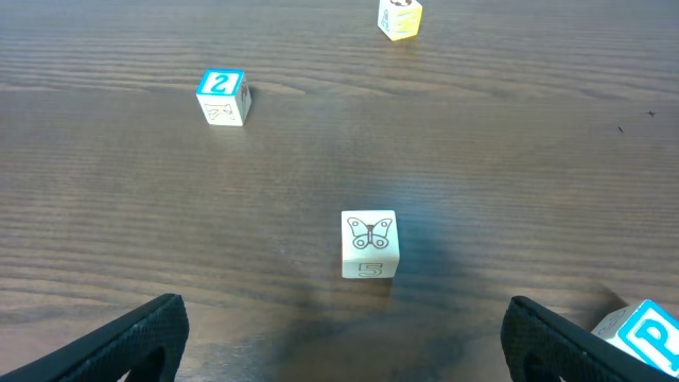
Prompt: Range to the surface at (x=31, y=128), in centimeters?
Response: 27.3 centimeters.

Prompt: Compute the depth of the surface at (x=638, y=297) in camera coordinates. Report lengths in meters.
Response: 0.197 meters.

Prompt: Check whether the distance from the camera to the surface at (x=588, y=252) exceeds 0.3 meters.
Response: No.

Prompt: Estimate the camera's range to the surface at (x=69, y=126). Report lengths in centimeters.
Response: 27.4 centimeters.

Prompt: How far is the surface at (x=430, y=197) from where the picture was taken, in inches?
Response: 9.3 inches.

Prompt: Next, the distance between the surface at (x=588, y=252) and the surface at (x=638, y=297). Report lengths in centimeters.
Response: 3.3 centimeters.

